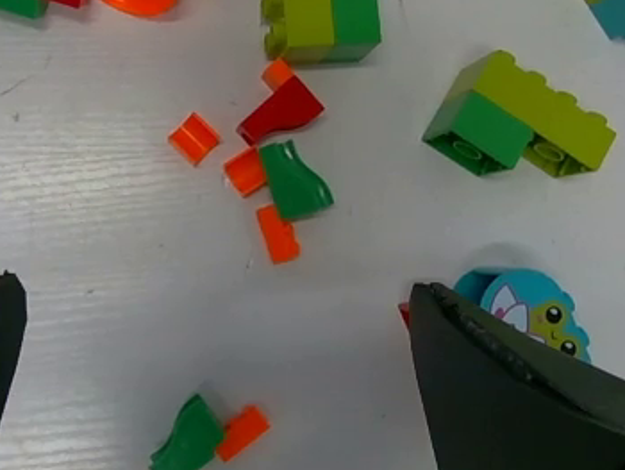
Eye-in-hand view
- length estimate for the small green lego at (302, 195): 3.2 cm
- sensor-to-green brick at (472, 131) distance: 28.2 cm
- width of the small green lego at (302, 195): 1.9 cm
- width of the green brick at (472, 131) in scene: 3.8 cm
